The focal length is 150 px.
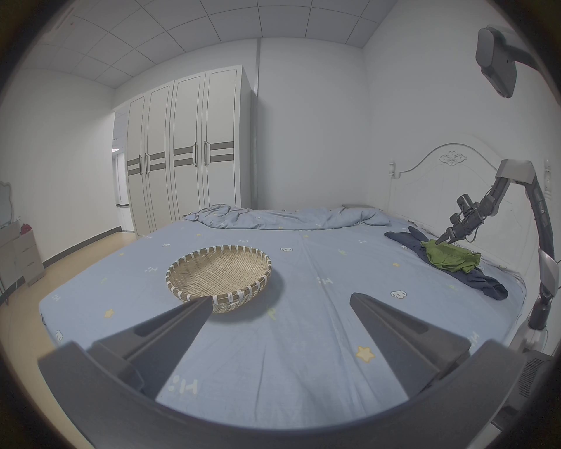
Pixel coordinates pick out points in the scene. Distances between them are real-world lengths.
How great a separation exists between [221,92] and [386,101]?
175.7 centimetres

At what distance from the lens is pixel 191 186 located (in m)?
1.378

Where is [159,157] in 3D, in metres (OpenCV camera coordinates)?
(-1.307, -0.724, 1.279)

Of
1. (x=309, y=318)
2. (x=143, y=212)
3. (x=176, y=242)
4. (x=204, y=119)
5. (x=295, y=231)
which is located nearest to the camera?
(x=309, y=318)

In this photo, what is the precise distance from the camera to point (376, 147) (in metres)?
1.564

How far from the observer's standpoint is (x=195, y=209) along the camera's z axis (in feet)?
4.755

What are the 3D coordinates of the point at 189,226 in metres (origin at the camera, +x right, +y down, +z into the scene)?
(-0.636, 0.014, 0.955)

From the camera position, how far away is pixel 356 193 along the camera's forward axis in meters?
1.876

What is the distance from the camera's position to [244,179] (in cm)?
152.1

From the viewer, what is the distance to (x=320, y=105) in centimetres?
155.9

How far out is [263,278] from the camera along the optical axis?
333 millimetres

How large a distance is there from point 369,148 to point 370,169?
27.8 centimetres

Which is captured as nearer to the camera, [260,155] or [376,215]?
[376,215]

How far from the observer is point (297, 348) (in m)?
0.232

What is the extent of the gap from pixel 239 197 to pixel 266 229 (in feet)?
2.173

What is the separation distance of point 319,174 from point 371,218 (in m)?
0.993

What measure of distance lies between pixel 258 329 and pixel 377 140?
7.138 ft

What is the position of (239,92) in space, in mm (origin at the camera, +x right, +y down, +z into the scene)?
(-385, -1241, 1116)

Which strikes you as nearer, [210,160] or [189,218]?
[189,218]

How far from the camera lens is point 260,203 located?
1.942m

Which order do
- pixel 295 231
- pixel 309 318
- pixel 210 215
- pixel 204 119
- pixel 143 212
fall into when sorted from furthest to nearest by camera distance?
pixel 143 212
pixel 204 119
pixel 210 215
pixel 295 231
pixel 309 318

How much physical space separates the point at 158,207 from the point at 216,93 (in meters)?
1.364

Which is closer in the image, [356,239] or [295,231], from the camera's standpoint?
[356,239]
